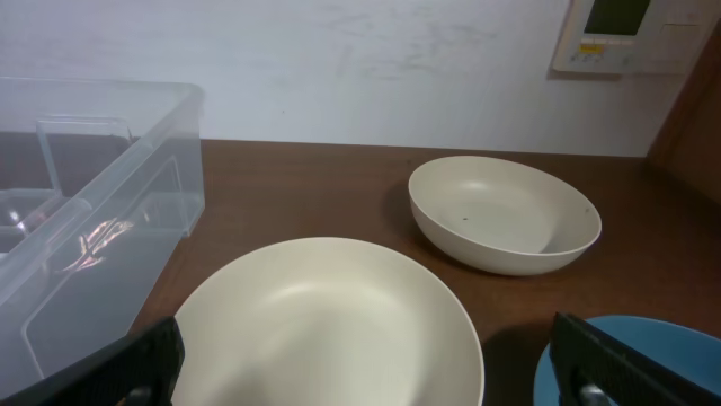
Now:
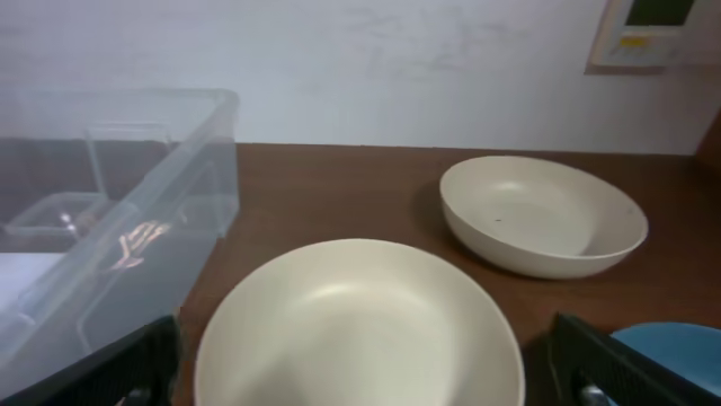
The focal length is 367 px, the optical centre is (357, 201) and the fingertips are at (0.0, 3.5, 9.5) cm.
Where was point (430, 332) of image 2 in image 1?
[396, 330]
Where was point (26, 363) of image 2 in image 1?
out of view
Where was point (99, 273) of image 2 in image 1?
[52, 273]
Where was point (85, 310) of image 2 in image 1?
[31, 313]
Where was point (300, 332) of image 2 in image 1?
[265, 333]
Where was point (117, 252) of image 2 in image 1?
[74, 251]
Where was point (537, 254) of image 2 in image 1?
[501, 251]
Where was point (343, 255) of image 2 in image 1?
[308, 254]
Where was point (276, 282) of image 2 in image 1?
[240, 282]
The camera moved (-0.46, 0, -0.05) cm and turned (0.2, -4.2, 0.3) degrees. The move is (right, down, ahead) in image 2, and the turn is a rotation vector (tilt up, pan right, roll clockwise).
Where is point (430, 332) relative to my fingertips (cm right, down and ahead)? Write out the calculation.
Match in image 1: (396, 330)
Lens distortion: small
Without the rotation = (396, 330) rotated by (-0.2, 4.2, -0.3) degrees = (424, 333)
Parallax in x = 424 - 430 = -6 px, too small to triangulate
Estimated depth ≈ 29.4 cm
Right of the camera = (x - centre x) · depth / focal length = (430 - 357) · 29.4 / 367 = 5.8 cm
Down from the camera = (y - centre y) · depth / focal length = (332 - 201) · 29.4 / 367 = 10.5 cm
Offset = (right, down, depth) - fingertips = (5.8, 10.5, 29.4) - (0.0, 3.5, 9.5) = (5.8, 7.0, 19.9) cm
Between the fingers? no
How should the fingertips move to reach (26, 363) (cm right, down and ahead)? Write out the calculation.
Match in image 1: out of view, so can't triangulate
Estimated depth ≈ 15.5 cm
Right of the camera = (x - centre x) · depth / focal length = (26 - 357) · 15.5 / 367 = -14.0 cm
Down from the camera = (y - centre y) · depth / focal length = (363 - 201) · 15.5 / 367 = 6.8 cm
Offset = (right, down, depth) - fingertips = (-14.0, 6.8, 15.5) - (0.0, 3.5, 9.5) = (-14.0, 3.3, 6.0) cm
Between the fingers? no
